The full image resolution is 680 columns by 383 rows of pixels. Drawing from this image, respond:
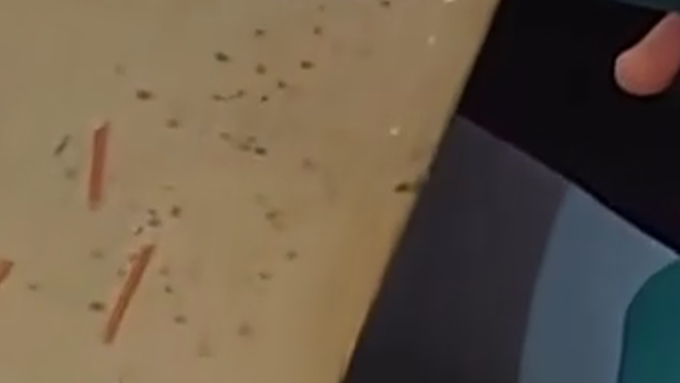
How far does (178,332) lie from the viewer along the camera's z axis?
13.15 inches

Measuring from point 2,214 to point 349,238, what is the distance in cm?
9.8

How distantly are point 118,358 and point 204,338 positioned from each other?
23 millimetres

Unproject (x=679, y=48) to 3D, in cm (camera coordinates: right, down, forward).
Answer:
(8.2, -3.5, 31.4)

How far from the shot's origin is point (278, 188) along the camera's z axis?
1.192ft

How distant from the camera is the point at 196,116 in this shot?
0.377 metres

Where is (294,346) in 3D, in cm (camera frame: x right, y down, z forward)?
(-1.2, 4.1, 33.5)

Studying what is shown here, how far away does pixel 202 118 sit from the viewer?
0.376 meters

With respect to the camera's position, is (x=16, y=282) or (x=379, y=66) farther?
(x=379, y=66)

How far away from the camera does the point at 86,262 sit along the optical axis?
1.137 ft

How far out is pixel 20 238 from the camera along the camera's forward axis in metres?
0.345

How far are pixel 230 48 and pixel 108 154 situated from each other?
55 millimetres

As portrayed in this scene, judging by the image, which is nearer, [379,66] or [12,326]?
[12,326]

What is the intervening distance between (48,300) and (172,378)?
4.2 cm

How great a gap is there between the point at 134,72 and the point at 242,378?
0.108 metres

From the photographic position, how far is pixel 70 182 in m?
0.362

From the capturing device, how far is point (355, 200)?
1.201ft

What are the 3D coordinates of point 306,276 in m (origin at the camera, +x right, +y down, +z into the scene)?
(-0.009, 0.024, 0.349)

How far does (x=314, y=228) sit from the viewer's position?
0.358m
